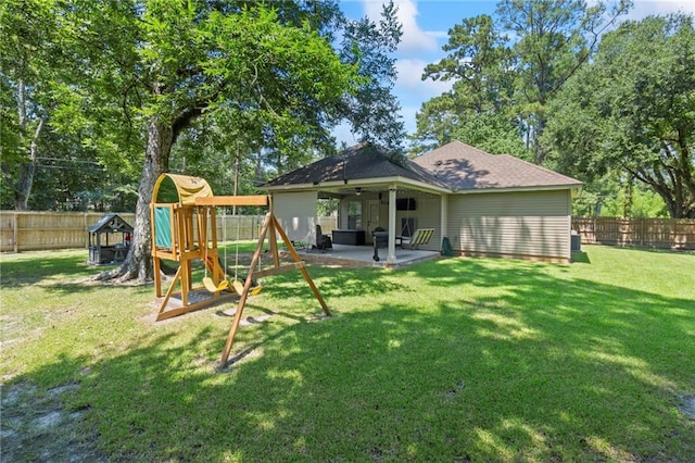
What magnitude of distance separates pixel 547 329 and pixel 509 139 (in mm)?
20127

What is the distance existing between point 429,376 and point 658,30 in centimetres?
2391

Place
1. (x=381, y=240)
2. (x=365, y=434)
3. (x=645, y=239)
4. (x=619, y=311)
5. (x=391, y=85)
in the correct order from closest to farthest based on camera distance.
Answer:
(x=365, y=434) < (x=619, y=311) < (x=391, y=85) < (x=381, y=240) < (x=645, y=239)

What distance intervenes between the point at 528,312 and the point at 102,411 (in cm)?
532

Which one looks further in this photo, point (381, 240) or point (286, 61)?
point (381, 240)

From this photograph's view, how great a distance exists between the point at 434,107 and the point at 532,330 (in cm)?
2499

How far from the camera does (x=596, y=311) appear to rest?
5.20m

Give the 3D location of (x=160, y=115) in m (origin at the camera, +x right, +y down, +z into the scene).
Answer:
(-3.42, -2.11, 6.10)

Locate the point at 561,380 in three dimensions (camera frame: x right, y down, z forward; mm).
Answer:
(1946, 1355, 3031)

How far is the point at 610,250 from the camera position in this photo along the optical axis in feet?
47.8

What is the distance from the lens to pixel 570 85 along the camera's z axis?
17.5 meters

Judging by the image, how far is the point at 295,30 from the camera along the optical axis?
5391 millimetres

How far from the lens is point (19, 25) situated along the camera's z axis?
558 cm

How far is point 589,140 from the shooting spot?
16.0 meters

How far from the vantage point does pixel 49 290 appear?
6.34 meters

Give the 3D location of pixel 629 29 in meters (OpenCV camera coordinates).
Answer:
(17.49, -12.50, 20.73)

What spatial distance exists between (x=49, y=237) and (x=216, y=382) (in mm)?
15067

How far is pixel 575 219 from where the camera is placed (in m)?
19.2

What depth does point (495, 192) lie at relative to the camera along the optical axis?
37.9ft

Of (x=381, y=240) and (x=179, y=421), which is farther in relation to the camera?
(x=381, y=240)

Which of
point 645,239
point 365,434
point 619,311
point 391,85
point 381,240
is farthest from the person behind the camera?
point 645,239

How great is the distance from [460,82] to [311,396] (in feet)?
93.4

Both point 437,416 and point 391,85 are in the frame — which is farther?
point 391,85
